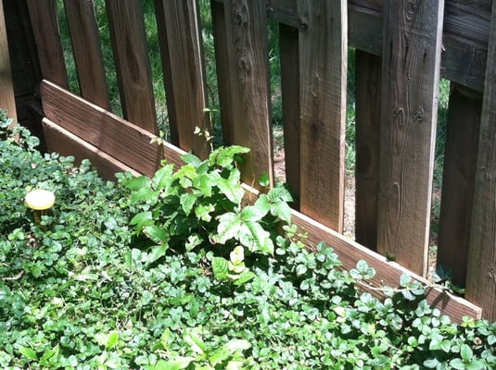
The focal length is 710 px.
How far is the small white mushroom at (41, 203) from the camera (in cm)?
335.0
